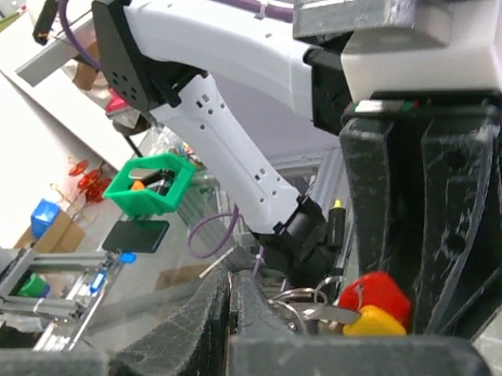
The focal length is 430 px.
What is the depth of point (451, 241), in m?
0.158
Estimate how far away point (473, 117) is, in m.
0.144
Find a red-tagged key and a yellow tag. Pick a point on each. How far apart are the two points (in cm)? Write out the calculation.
Red-tagged key: pixel (380, 292), depth ~ 17.9 cm
Yellow tag: pixel (375, 323), depth ~ 17.6 cm
Difference in the image plane ~ 1.3 cm
Depth difference = 17.9 - 17.6 = 0.3 cm
Total distance = sqrt(difference in the image plane**2 + depth difference**2) = sqrt(1.3**2 + 0.3**2) = 1.3 cm
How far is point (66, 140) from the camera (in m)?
2.862
